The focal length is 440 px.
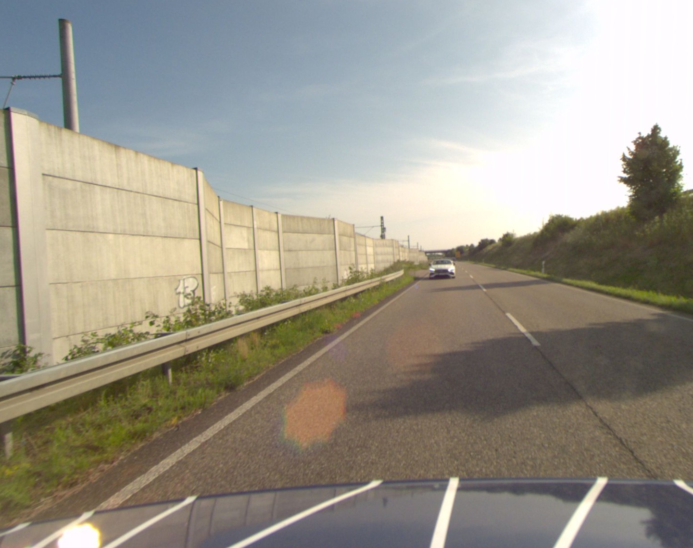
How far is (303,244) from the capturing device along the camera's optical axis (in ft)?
87.1

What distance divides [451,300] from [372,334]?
7.05 metres

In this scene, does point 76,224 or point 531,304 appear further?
point 531,304

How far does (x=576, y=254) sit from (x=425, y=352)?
29402 mm

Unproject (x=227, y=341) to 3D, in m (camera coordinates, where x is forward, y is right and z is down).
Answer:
(7.12, -1.60, 0.98)

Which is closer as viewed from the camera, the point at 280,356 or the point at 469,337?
the point at 280,356

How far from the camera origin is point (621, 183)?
26.5 m

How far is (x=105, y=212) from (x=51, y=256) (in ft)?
5.19

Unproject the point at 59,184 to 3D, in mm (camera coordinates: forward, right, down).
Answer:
(9952, -5180, -1735)

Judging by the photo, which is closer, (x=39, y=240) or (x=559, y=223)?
(x=39, y=240)

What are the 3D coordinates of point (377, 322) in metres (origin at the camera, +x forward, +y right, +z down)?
(11.76, 0.96, 1.26)

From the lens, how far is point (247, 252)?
70.0ft

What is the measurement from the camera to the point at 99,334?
1062 cm

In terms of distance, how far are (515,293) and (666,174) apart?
17851mm

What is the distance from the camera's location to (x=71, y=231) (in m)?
10.1

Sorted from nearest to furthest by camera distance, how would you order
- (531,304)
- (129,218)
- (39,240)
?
(39,240) → (129,218) → (531,304)

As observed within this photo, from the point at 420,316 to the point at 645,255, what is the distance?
52.0 feet

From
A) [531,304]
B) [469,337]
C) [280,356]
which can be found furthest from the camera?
[531,304]

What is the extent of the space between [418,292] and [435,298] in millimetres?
2710

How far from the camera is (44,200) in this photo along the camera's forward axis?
9631 mm

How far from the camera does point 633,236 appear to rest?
24.2m

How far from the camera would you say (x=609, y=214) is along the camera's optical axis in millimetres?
34176

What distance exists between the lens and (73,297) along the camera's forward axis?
10.1 metres
